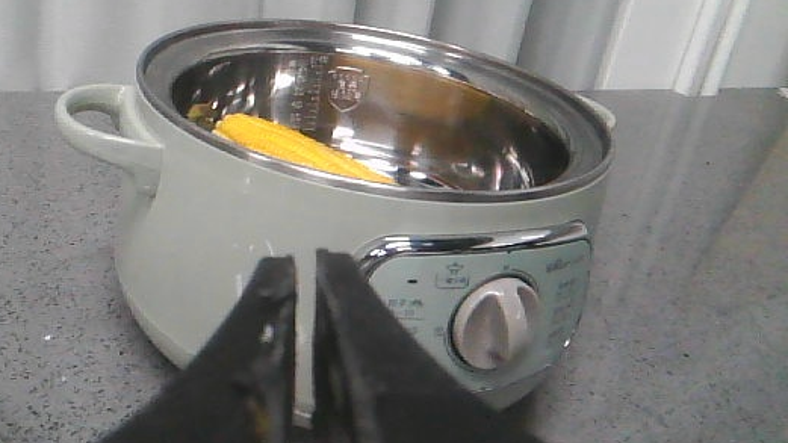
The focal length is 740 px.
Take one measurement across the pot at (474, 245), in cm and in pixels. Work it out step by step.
Real span ≈ 21.8 cm
Edge pixels: (120, 219), (596, 219)
Span in pixels = 596 - 120 = 476 px
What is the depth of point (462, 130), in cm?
46.6
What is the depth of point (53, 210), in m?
0.49
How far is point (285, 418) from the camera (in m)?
0.08
